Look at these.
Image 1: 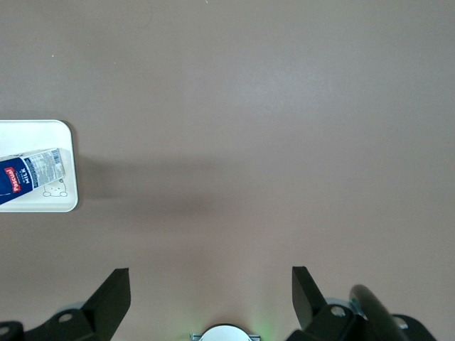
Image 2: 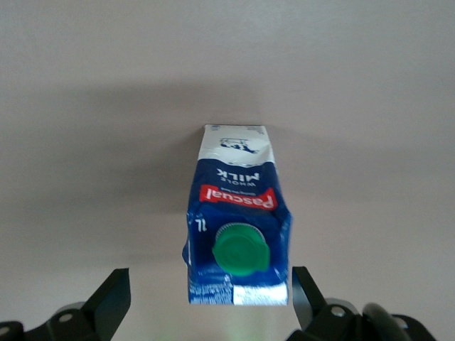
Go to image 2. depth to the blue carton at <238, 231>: 173 millimeters
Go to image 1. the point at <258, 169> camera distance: 646 millimeters
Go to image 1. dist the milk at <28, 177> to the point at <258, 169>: 469 millimeters
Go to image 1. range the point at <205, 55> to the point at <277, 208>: 386 millimeters
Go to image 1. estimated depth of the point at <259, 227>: 673 millimeters
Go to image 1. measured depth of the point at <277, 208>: 663 millimeters
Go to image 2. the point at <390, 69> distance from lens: 325 millimeters
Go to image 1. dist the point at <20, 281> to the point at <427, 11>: 1159 millimeters
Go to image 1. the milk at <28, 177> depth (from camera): 521 millimeters
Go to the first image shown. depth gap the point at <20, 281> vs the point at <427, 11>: 147 millimeters
